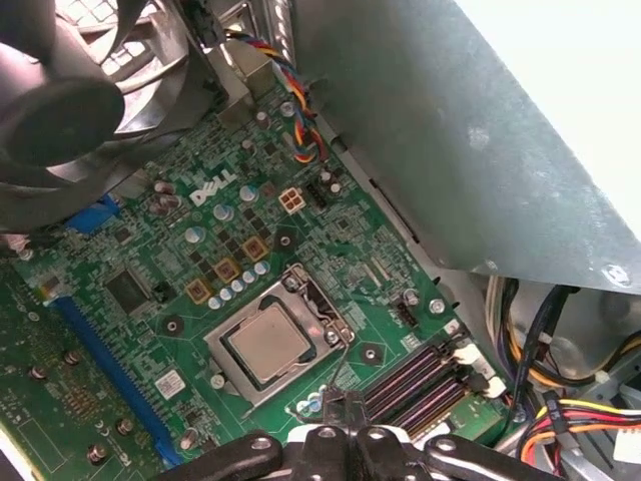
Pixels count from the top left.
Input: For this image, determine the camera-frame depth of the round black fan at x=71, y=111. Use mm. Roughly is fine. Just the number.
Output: 110
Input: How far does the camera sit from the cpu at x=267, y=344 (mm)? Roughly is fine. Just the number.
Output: 205
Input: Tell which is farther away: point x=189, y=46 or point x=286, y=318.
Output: point x=286, y=318
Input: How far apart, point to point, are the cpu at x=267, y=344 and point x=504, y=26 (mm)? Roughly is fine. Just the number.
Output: 172
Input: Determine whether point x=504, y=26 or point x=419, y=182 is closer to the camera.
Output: point x=504, y=26
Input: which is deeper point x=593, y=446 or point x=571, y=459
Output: point x=593, y=446
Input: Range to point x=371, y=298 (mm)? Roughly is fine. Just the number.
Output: 213
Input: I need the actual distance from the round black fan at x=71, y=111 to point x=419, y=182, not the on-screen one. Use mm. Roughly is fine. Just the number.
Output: 120
